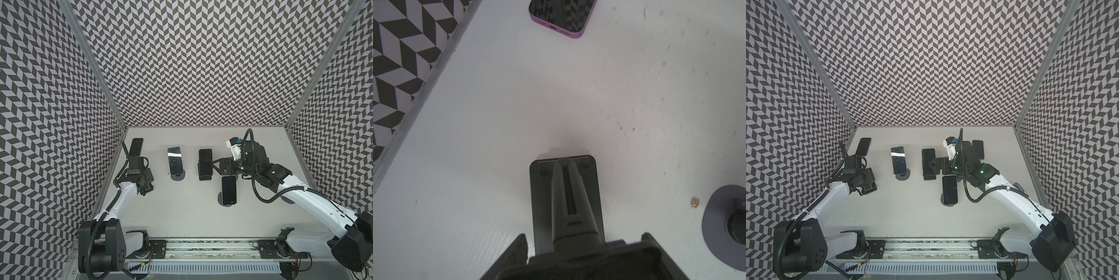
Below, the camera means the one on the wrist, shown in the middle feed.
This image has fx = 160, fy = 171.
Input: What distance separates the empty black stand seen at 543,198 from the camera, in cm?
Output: 16.1 centimetres.
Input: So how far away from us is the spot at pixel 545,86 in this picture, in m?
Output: 0.199 metres.
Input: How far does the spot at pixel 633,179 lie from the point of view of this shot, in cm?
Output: 16.9 centimetres.
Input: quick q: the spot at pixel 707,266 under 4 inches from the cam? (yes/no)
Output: No.
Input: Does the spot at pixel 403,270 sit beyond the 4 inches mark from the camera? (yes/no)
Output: Yes.
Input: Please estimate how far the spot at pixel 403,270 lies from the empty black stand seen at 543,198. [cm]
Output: 15.8 centimetres.
